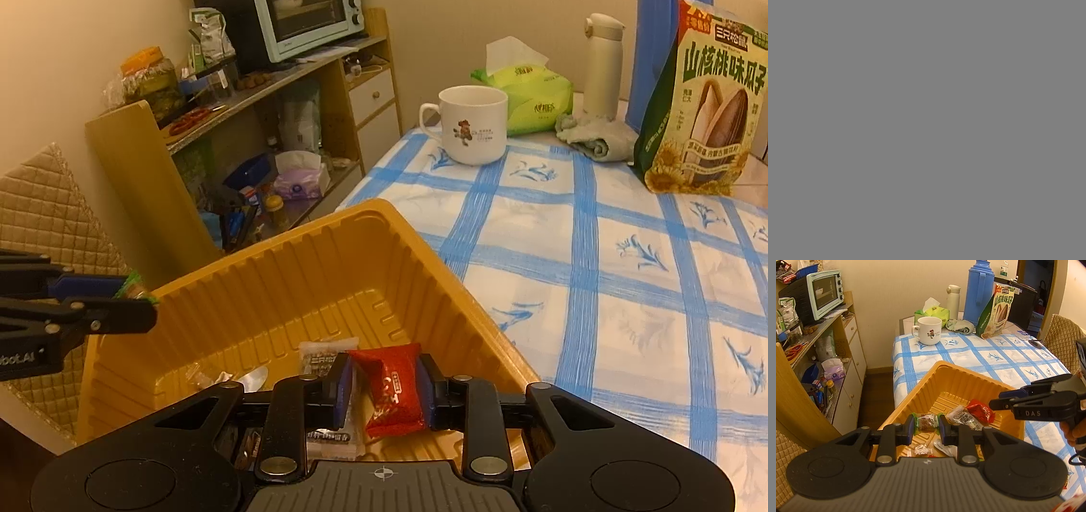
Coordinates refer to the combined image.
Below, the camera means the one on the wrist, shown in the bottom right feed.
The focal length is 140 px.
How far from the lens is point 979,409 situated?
27.4 cm

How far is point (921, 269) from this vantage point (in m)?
0.882

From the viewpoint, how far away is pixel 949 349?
0.482 m

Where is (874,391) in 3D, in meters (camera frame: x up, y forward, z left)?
(-0.079, 1.290, 0.489)

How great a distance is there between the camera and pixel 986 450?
0.079 m

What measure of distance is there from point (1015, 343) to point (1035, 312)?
398.5cm

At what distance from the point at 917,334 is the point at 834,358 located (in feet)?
2.002

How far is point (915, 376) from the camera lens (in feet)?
1.250

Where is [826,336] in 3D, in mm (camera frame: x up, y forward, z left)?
(308, 765, 681)

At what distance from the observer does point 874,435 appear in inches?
3.52

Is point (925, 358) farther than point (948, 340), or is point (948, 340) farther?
point (948, 340)

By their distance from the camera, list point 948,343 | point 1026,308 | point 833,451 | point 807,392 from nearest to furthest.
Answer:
point 833,451 < point 948,343 < point 807,392 < point 1026,308

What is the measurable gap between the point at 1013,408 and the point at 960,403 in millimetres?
162

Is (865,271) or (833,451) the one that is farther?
(865,271)

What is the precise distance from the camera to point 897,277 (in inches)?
35.61

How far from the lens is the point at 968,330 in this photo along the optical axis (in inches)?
21.88

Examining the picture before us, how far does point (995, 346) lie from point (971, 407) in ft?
1.201
